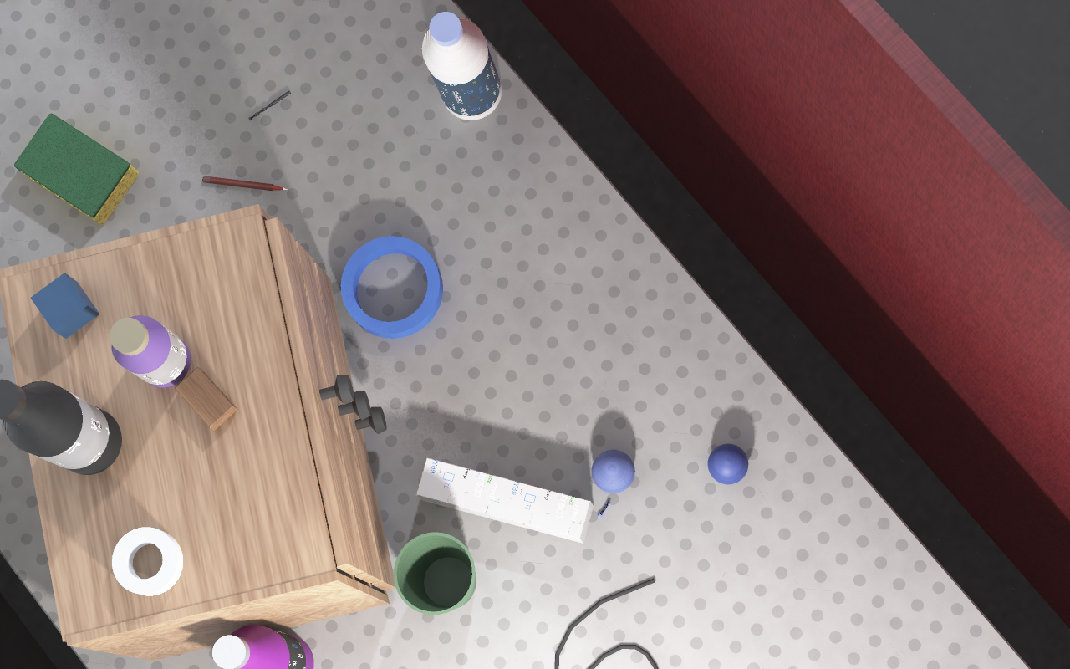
1. Where along the depth axis is the block at (206, 398), counting from the camera? Tell me briefly.
The block at (206, 398) sits about 6.2 ft away.
2. Checking: how far is the sponge at (76, 169) from the bottle at (150, 350)? Tell me briefly.
Somewhere around 1.5 ft.
3. Depth of the bottle at (150, 350) from the viewer? Tell me briefly.
I'd estimate 6.0 ft.
4. the sponge at (76, 169) further than 4.7 ft from cam
Yes
5. Please determine how far apart the spot at (298, 278) and the block at (206, 398) are. Tell me briefly.
It comes to 0.5 ft.
6. How far from the spot at (888, 482) is the spot at (149, 315)? Tell me briefly.
About 3.7 ft, straight-line.
